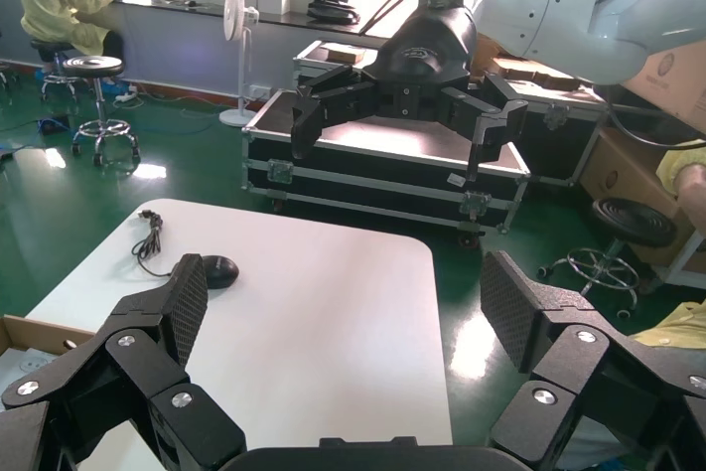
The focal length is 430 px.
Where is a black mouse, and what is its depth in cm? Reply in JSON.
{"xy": [216, 269], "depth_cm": 67.3}
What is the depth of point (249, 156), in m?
2.008
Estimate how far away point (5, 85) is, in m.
3.668
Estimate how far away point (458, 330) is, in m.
1.715
